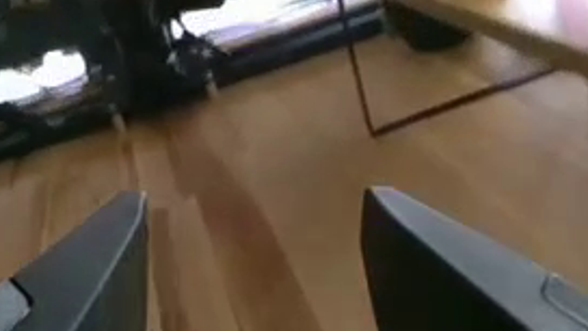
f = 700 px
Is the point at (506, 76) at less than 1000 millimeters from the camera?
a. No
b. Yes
b. Yes
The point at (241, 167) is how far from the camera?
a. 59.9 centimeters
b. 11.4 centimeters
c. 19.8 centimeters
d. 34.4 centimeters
a. 59.9 centimeters
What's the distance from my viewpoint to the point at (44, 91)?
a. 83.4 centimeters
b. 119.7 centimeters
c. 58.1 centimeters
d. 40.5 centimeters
a. 83.4 centimeters
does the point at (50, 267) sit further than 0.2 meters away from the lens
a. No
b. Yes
a. No
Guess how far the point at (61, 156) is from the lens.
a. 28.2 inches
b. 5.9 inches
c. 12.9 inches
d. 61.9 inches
a. 28.2 inches
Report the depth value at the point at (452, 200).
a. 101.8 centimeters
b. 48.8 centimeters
b. 48.8 centimeters
